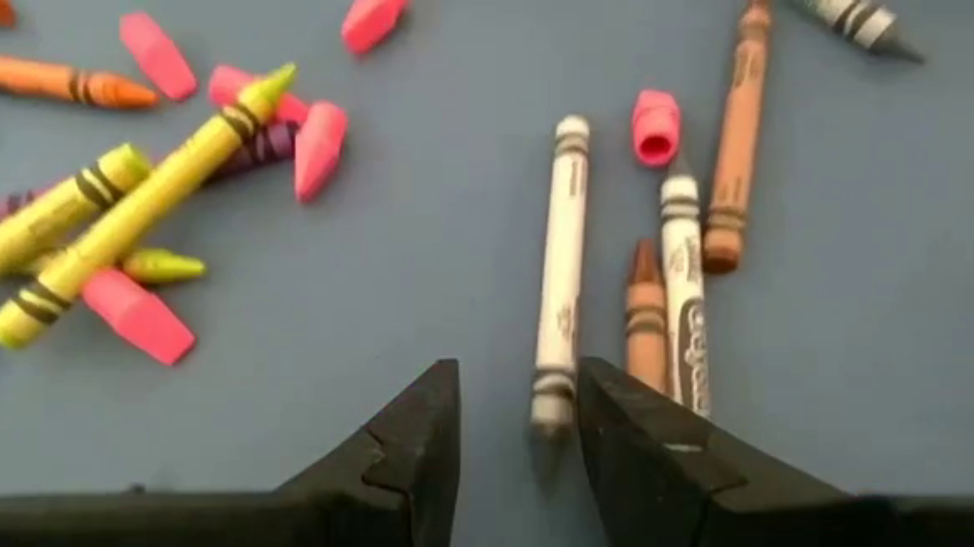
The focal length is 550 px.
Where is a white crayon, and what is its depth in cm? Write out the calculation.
Location: (561, 252)
Edge pixels: (547, 487), (570, 115)
Size in the image = sqrt((570 - 547)**2 + (487 - 115)**2) = 373 px
Actual size ~ 8.9 cm
Distance from the camera = focal length * actual size / size in the image = 550 * 8.9 / 373 = 13.1 cm
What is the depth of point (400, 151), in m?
0.145
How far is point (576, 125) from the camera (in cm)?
13.6
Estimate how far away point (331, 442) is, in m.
0.116
